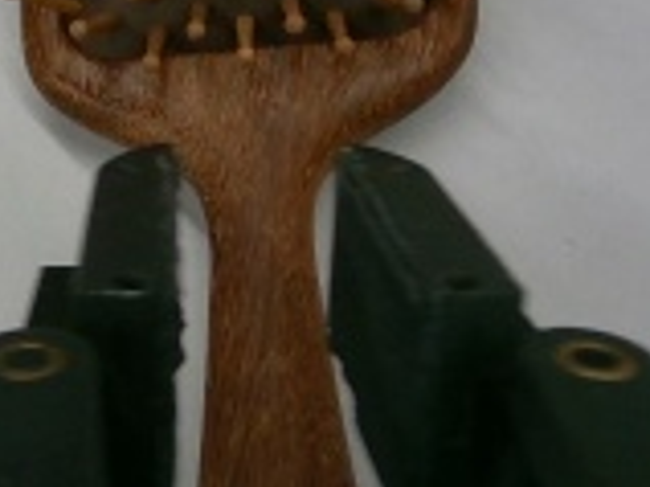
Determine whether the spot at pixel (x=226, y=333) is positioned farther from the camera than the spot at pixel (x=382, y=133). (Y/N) N
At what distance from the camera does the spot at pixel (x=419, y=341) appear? 78 millimetres
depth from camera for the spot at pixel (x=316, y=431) 139 millimetres
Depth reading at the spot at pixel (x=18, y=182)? 161 millimetres
